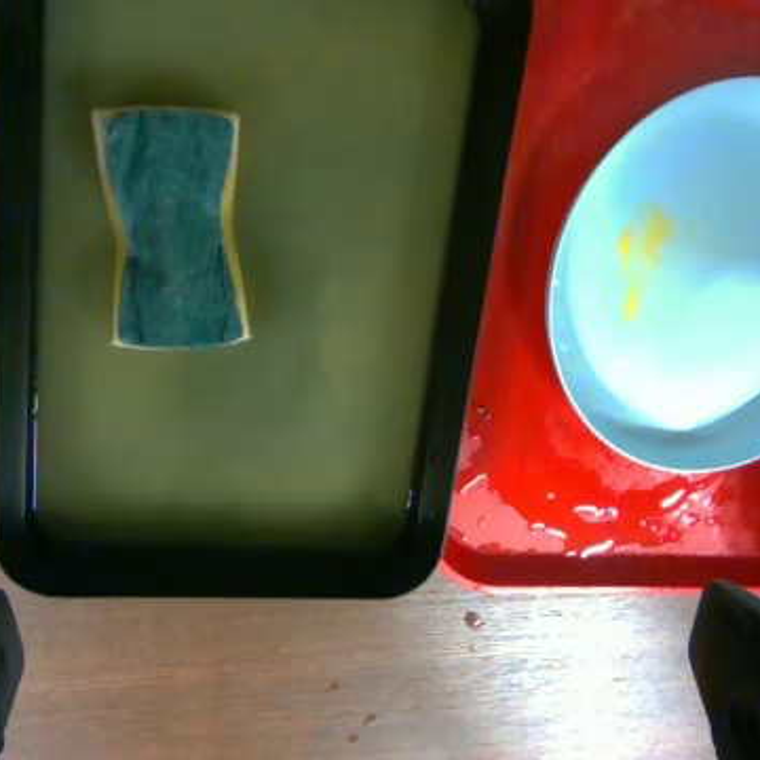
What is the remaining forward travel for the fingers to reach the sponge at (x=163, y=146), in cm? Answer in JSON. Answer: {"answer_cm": 19.5}
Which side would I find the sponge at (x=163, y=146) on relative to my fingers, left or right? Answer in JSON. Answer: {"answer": "left"}
